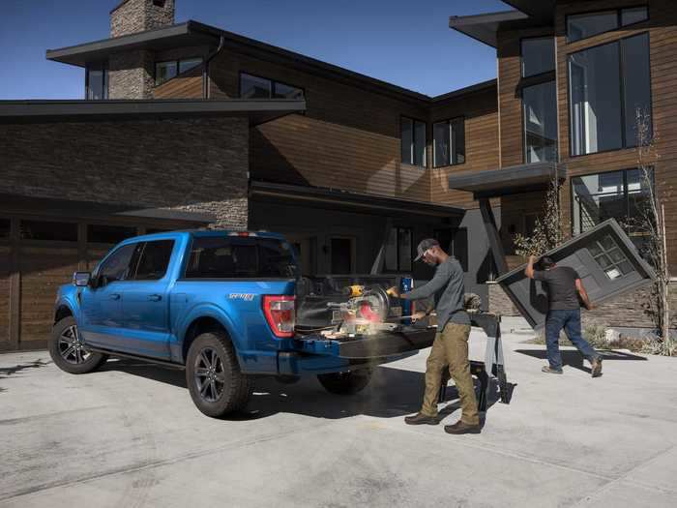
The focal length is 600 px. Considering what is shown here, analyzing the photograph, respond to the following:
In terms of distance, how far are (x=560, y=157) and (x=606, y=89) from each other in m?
2.16

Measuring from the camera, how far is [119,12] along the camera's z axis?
75.8ft

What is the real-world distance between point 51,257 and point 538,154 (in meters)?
14.1

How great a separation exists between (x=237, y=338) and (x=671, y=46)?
14.7 meters

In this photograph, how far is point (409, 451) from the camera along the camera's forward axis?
5.16 m

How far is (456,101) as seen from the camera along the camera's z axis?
73.2 ft

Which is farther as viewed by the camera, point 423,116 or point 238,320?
point 423,116

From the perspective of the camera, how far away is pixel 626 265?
1055 cm

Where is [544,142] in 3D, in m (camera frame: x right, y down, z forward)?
(6.35, -3.44, 18.59)

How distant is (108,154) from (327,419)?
340 inches

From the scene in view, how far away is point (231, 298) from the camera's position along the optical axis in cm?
594

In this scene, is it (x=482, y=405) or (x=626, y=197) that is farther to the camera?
(x=626, y=197)

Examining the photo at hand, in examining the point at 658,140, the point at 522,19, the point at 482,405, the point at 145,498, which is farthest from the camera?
the point at 522,19

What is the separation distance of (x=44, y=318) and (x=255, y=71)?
930 cm

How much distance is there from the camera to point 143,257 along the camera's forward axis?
7.74 metres

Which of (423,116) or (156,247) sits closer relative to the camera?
(156,247)

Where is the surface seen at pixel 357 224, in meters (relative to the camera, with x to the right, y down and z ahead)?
(0.64, -0.98, 20.41)

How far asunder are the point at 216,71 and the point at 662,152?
11.9 meters

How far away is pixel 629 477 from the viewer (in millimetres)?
4508

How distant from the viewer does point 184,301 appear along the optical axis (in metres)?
6.55

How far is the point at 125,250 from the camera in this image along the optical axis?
8.30 m

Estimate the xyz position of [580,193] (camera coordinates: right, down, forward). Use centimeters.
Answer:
(681, -171, 1692)

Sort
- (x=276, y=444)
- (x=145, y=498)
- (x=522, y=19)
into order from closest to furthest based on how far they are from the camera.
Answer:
(x=145, y=498)
(x=276, y=444)
(x=522, y=19)
